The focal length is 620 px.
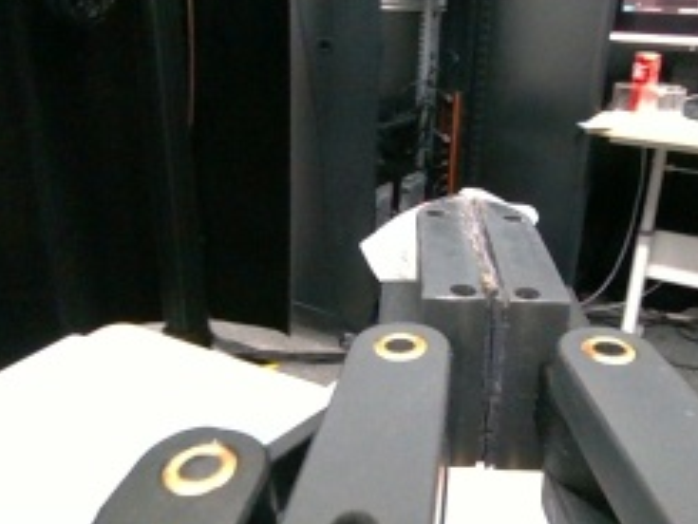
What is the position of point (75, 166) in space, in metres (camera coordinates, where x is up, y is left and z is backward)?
(0.230, 0.645, -1.543)

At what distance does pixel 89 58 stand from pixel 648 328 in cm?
178.4

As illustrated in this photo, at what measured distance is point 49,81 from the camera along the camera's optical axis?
4.734 feet

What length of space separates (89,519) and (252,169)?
44.69 inches

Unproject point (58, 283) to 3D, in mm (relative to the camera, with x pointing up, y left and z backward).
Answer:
(-50, 708, -1614)

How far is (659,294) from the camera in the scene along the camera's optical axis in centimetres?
200.9

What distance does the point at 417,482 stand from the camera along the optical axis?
53 mm

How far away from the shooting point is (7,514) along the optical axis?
1.524 feet

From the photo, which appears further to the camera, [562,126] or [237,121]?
[562,126]

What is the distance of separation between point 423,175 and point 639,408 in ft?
6.696

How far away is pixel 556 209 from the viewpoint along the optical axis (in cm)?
168.9

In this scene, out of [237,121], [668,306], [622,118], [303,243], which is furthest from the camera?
[668,306]

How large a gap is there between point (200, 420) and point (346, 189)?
1174 mm

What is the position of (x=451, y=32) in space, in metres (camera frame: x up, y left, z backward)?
(0.746, -0.335, -1.954)

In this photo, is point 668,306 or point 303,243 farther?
point 668,306

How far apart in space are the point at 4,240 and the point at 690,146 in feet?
4.965

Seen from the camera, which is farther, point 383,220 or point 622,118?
point 383,220

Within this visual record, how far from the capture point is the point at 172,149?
5.056 ft

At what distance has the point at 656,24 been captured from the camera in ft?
4.991

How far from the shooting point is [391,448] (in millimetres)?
57

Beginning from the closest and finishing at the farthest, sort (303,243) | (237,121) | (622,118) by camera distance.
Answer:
(622,118) → (237,121) → (303,243)

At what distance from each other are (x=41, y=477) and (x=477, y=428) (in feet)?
1.641

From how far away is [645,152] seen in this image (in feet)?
5.866
